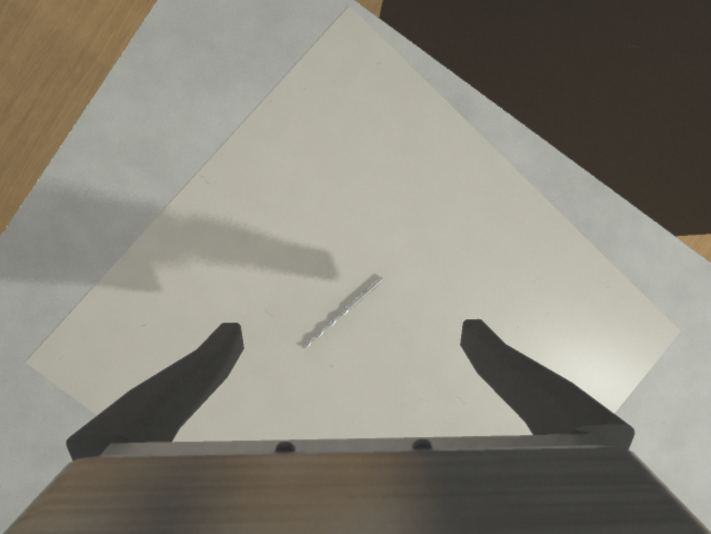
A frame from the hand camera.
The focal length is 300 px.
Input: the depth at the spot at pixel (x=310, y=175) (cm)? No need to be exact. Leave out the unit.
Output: 19
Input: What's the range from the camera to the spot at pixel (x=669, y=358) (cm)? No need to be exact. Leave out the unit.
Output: 22
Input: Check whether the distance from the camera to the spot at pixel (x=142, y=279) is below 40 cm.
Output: Yes
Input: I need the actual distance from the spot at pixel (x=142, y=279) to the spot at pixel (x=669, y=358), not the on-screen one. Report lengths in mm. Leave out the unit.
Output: 360
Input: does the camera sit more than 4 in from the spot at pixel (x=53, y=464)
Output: Yes
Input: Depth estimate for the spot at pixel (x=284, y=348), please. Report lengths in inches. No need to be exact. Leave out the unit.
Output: 8
